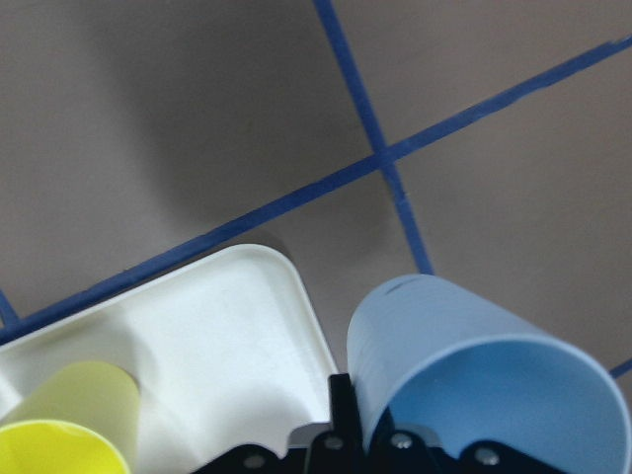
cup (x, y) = column 474, row 366
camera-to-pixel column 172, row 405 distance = 292 mm
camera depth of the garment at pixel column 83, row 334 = garment not found
